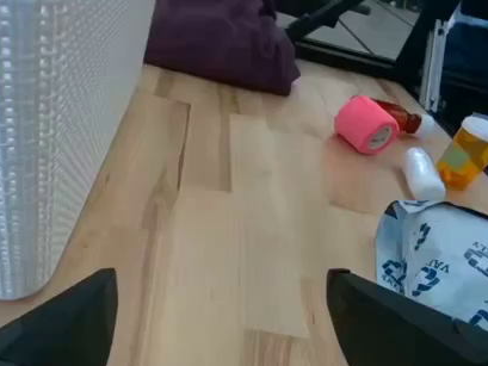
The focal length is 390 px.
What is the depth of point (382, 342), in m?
0.081
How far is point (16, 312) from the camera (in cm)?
19.7
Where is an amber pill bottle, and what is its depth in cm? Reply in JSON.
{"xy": [471, 152], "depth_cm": 40.2}
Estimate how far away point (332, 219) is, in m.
0.315
